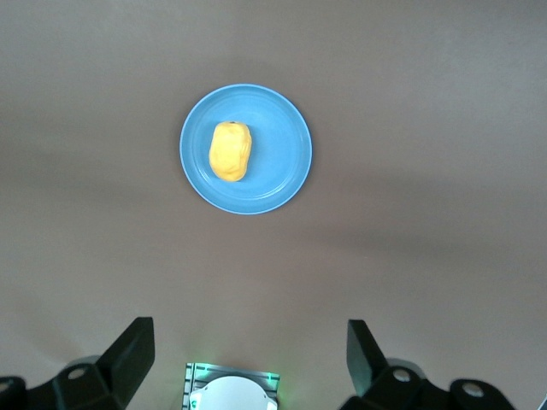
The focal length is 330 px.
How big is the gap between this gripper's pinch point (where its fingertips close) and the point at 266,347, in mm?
538

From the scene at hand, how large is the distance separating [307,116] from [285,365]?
491 millimetres

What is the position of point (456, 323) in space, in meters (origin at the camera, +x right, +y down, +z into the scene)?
(0.347, 0.224, 0.628)

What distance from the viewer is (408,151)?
515 mm

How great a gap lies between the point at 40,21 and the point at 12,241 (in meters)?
0.37

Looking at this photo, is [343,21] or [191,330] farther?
[191,330]

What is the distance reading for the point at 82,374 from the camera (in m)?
0.10

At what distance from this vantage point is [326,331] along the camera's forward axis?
63.8 centimetres

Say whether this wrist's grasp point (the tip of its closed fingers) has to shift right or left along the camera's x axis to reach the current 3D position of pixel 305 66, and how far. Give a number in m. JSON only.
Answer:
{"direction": "right", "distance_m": 0.054}

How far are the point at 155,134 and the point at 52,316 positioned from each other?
1.399ft

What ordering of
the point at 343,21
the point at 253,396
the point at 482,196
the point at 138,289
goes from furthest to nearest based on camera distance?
the point at 253,396, the point at 138,289, the point at 482,196, the point at 343,21

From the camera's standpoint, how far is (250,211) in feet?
1.76

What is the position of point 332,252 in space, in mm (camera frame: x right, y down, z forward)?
(100, 80, 578)

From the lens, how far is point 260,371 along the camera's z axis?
67.8 cm

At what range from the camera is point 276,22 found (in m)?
0.45

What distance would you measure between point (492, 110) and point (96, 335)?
806 millimetres

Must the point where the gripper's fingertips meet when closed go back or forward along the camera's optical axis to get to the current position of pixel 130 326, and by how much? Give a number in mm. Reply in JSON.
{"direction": "back", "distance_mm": 27}

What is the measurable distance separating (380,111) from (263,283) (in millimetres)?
351

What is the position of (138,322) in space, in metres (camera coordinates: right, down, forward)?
(-0.059, 0.050, 0.141)

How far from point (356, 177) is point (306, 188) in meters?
0.08

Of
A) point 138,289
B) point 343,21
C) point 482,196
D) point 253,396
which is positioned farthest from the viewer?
point 253,396

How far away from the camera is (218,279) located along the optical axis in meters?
0.60

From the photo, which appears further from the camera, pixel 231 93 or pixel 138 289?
pixel 138 289

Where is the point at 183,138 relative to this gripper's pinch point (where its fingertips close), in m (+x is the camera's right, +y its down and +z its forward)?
(-0.126, -0.160, 0.324)

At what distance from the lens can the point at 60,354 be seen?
0.67 metres

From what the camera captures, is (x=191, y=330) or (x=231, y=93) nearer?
(x=231, y=93)

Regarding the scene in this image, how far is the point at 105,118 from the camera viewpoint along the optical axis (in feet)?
1.65
